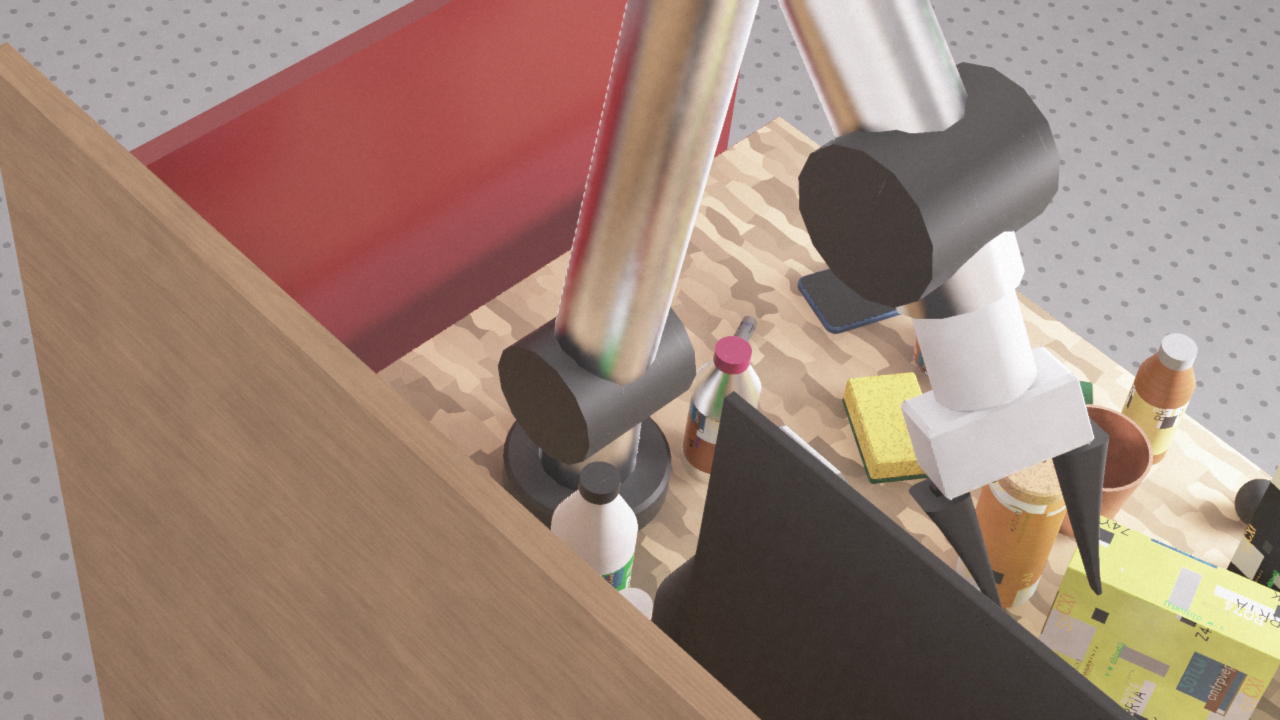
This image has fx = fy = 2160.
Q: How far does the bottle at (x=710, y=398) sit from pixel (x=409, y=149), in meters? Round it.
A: 0.3
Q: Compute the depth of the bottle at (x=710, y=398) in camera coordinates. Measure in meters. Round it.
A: 1.7
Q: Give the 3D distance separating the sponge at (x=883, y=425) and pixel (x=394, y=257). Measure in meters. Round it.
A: 0.5
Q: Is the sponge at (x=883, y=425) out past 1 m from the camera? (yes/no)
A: Yes
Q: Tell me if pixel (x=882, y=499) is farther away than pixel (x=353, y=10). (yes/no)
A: No
